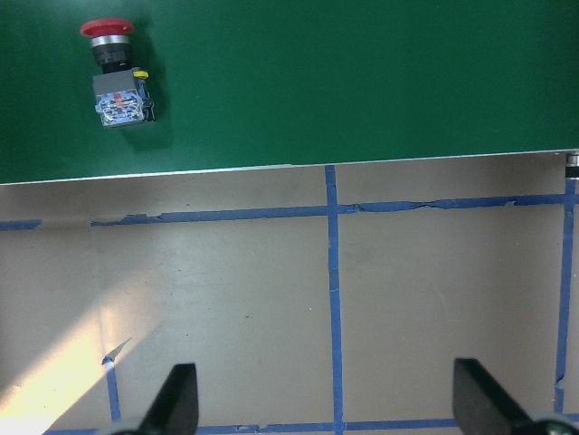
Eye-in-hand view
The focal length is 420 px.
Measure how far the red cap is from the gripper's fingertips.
About 0.305 m
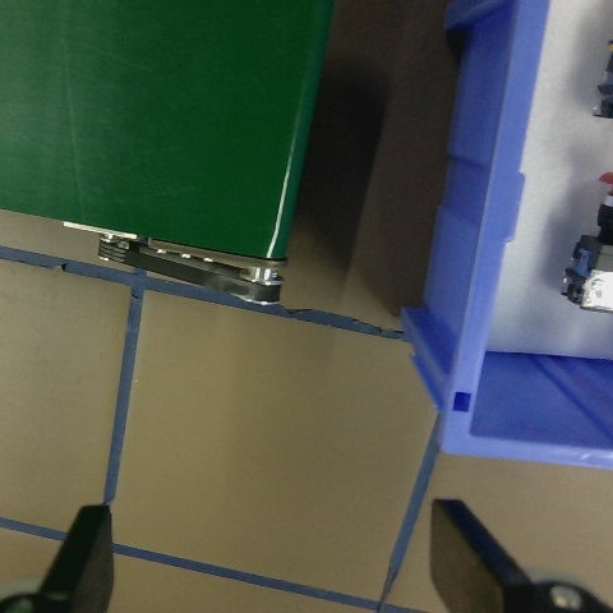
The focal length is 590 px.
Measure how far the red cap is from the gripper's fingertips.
About 0.303 m
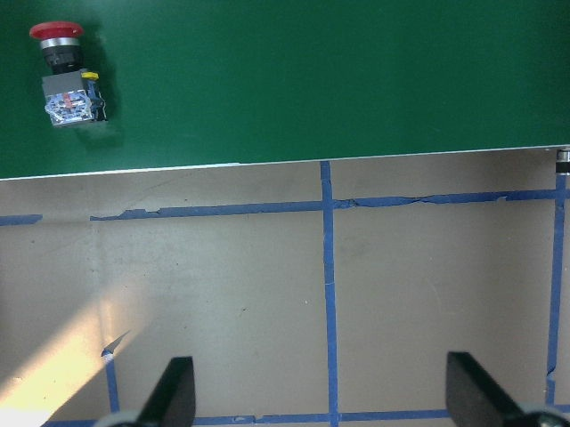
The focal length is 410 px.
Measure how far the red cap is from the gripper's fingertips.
About 0.325 m
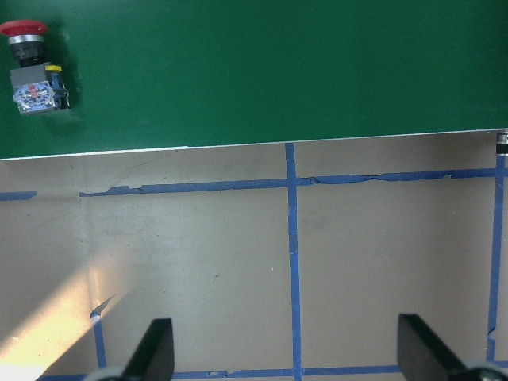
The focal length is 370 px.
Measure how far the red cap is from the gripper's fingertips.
About 0.338 m
